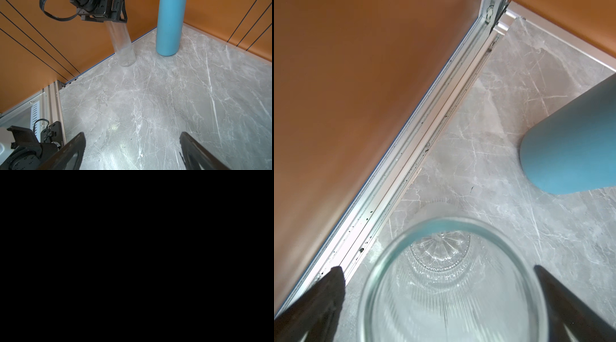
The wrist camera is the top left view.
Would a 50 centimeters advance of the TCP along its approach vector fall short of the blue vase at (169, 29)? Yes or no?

No.

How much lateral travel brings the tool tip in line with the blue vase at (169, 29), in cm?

13.0 centimeters to the right.

